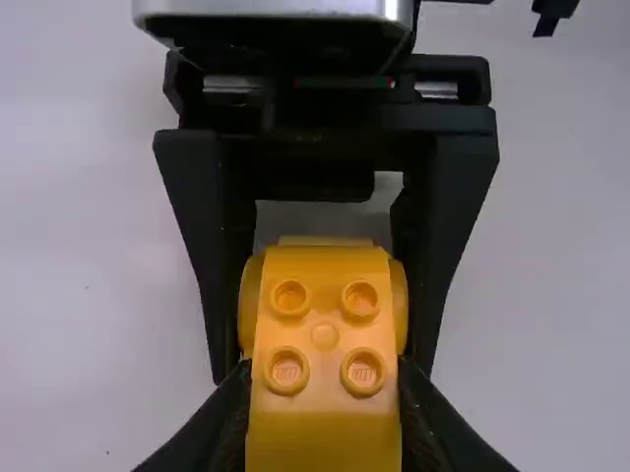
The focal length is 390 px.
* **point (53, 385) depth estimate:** 14 cm
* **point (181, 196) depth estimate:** 11 cm
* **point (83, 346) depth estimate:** 14 cm
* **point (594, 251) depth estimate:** 17 cm
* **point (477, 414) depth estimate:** 13 cm
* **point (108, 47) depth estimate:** 25 cm
